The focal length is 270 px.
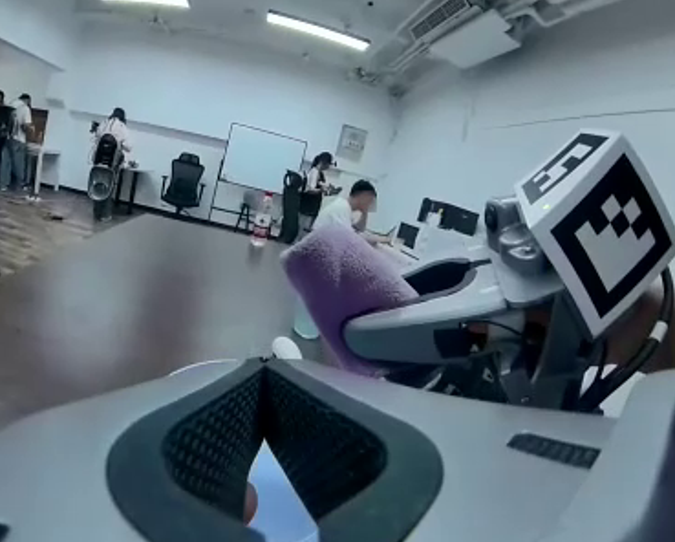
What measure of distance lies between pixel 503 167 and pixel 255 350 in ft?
11.01

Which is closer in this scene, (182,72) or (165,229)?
(165,229)

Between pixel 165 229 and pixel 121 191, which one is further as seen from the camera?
pixel 121 191

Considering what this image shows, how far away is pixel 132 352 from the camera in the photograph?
320 millimetres

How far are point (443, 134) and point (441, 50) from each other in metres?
1.21

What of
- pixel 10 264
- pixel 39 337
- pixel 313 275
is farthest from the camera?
pixel 10 264

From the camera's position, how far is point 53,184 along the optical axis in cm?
317.1

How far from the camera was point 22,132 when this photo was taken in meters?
2.28

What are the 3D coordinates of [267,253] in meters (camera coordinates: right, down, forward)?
(-0.263, -0.064, 1.039)

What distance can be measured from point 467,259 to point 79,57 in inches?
253.01

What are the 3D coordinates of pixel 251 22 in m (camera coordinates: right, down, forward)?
(-1.133, -3.919, 3.193)

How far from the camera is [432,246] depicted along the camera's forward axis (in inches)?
83.34

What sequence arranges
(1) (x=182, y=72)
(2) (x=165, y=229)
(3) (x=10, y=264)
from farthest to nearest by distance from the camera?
(1) (x=182, y=72) → (3) (x=10, y=264) → (2) (x=165, y=229)

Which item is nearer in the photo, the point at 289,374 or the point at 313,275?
the point at 289,374

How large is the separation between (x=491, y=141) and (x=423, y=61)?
2.05 meters

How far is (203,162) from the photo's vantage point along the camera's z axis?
402.7 cm

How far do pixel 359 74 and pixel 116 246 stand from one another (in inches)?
205.63

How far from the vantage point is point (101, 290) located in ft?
1.33

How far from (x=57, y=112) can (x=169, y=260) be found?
5.72 metres

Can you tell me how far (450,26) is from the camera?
2382 mm

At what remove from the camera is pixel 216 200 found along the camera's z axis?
412.7 cm

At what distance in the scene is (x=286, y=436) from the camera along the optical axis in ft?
0.32

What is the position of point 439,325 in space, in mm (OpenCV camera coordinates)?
(55, 29, 152)
